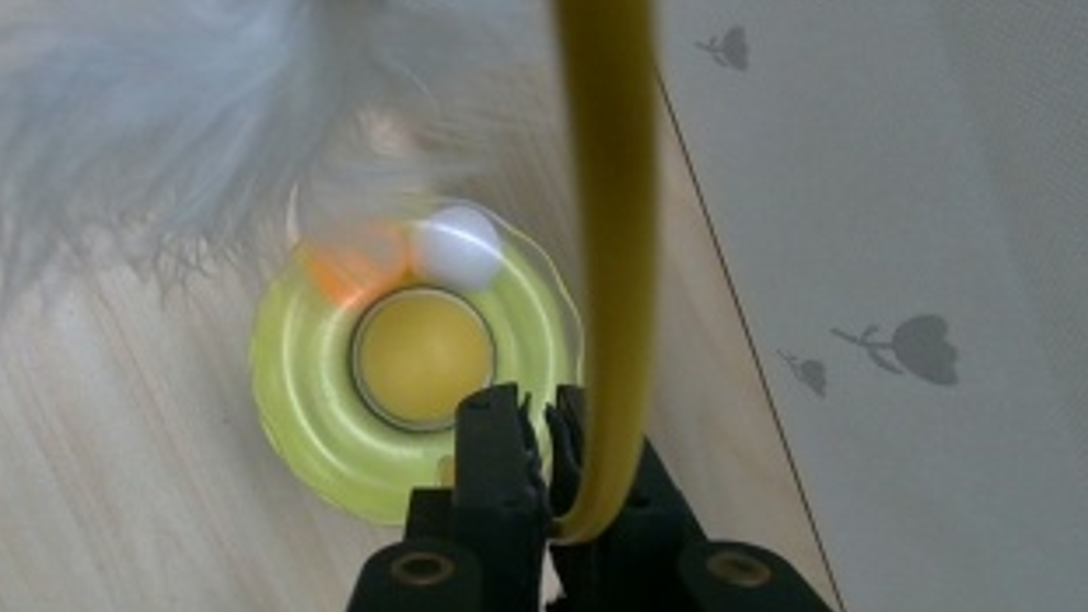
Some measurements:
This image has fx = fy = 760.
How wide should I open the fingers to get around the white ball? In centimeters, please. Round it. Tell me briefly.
Looks like 2 cm.
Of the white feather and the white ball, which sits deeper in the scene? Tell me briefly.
That's the white feather.
